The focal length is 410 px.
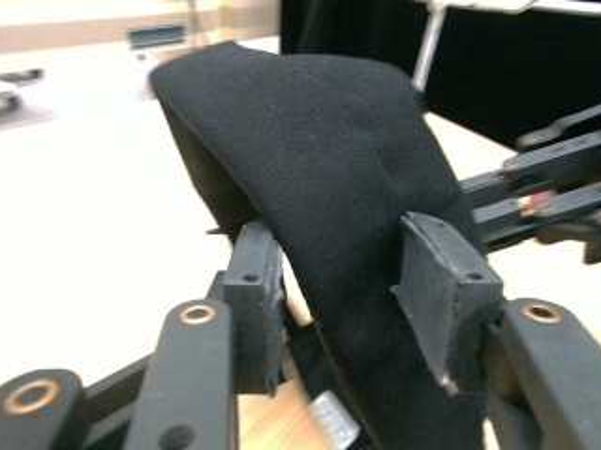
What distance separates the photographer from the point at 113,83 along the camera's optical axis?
6.569 feet

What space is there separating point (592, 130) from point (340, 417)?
205 mm

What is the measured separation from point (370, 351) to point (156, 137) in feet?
1.38

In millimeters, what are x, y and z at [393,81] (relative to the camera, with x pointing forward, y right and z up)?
(140, 32, 50)

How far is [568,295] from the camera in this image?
0.34 meters

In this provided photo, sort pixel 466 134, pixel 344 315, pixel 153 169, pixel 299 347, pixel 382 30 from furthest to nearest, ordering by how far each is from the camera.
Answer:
1. pixel 382 30
2. pixel 466 134
3. pixel 153 169
4. pixel 299 347
5. pixel 344 315

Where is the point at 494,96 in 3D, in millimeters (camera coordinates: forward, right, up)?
(914, 438, 290)

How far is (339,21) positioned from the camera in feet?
4.06

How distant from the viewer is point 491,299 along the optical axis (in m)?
0.07

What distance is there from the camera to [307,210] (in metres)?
0.10

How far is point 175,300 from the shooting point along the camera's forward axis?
0.973 ft

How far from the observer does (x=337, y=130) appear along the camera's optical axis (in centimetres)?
12.4

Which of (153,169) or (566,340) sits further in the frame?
(153,169)

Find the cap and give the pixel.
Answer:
(325, 160)

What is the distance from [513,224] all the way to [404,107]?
8.3 cm

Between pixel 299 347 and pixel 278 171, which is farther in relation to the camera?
pixel 299 347

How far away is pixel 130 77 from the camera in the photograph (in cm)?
207.9

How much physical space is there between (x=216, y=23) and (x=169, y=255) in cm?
153.7
